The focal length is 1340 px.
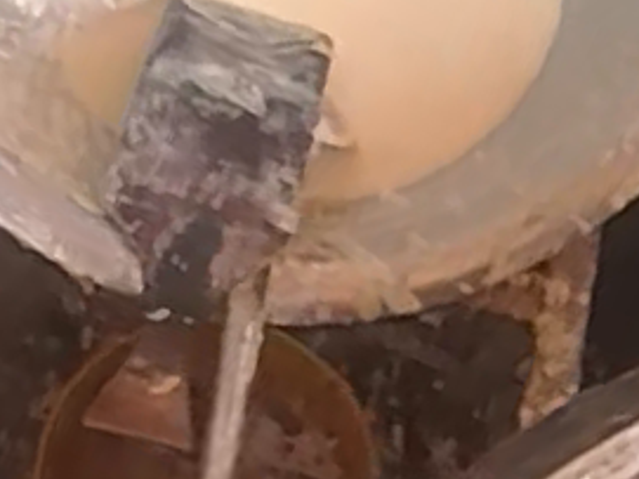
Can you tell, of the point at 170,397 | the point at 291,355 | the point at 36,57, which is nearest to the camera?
the point at 170,397

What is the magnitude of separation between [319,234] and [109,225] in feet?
0.444

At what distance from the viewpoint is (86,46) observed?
0.842 m

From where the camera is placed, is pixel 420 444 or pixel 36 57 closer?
pixel 36 57

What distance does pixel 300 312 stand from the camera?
0.747 metres

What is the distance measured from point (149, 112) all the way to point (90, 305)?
0.582m

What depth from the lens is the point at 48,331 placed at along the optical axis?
131.2 centimetres

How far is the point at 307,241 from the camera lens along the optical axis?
2.515 feet

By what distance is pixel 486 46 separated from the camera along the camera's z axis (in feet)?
2.873

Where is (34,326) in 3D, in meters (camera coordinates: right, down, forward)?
(-0.283, 0.087, 1.315)

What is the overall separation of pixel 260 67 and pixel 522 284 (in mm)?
203

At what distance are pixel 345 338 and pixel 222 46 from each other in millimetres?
546

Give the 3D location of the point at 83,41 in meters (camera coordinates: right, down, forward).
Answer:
(-0.150, -0.126, 0.843)

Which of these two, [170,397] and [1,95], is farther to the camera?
[1,95]

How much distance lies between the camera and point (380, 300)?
2.467 feet

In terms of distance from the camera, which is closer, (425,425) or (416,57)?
(416,57)

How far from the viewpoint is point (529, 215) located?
779 millimetres

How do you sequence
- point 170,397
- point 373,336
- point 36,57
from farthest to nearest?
point 373,336 > point 36,57 > point 170,397

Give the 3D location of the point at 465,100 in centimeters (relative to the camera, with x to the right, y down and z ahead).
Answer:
(9.3, -8.9, 86.8)

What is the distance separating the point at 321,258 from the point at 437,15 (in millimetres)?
208

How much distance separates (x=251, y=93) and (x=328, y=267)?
11.5 cm

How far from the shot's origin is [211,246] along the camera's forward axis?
0.708 meters

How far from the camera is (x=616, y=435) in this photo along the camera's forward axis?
1.883 feet
